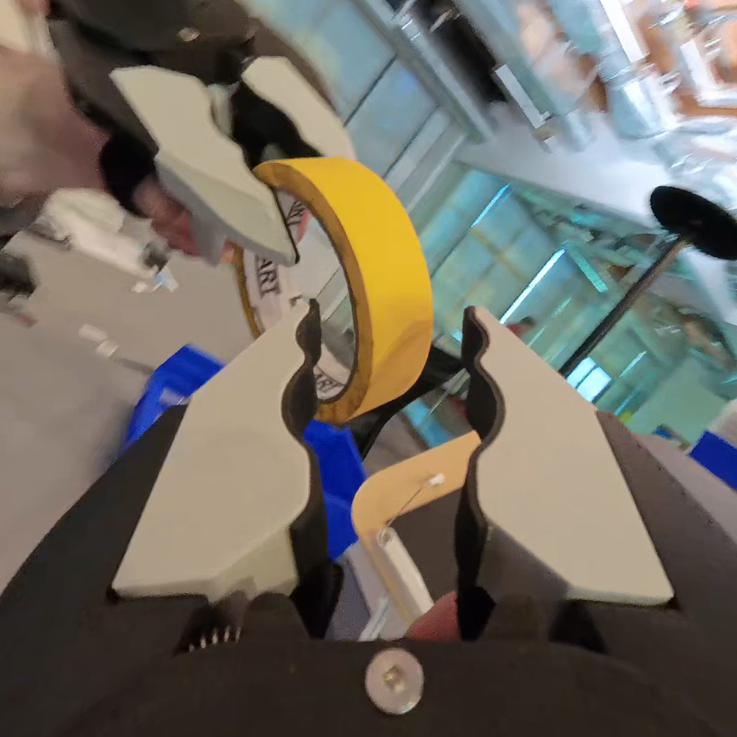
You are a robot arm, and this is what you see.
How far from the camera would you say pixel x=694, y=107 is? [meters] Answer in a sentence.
The estimated depth of pixel x=694, y=107 from the camera is 3.00 m.
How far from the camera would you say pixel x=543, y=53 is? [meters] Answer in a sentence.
The estimated depth of pixel x=543, y=53 from the camera is 3.18 m.
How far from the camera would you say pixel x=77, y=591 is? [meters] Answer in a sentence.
The estimated depth of pixel x=77, y=591 from the camera is 0.06 m.
